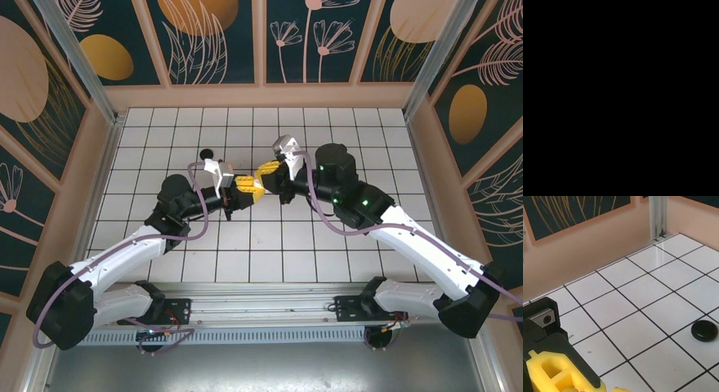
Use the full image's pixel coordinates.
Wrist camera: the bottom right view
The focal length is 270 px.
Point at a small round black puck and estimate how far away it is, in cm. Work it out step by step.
Location: (705, 331)
Edges: (690, 331), (718, 331)
Span in pixels = 718 − 690 = 28 px
Physical span ≈ 5.1 cm
Distance from the camera = focal length × physical span / span in pixels = 270 × 5.1 / 28 = 49.2 cm
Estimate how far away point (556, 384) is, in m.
0.130
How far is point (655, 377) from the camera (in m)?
0.476
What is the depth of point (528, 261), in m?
0.726
